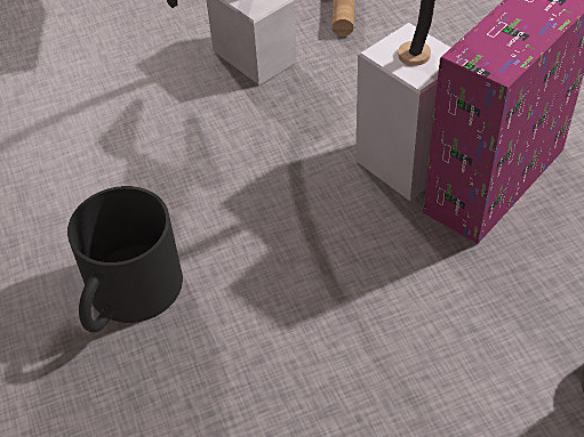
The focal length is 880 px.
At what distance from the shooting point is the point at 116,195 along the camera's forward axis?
0.766 metres

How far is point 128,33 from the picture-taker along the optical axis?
103.6 cm

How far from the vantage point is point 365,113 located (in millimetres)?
823

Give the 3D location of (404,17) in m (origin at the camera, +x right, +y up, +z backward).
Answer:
(0.130, 0.234, -1.031)

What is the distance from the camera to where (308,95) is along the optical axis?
95.2 cm

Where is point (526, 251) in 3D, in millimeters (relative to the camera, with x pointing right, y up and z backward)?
(209, -29, -806)

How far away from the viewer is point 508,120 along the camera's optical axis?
0.706 metres

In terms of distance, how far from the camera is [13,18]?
1066mm

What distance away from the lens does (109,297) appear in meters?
0.744

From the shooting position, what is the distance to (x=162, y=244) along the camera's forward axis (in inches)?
28.55
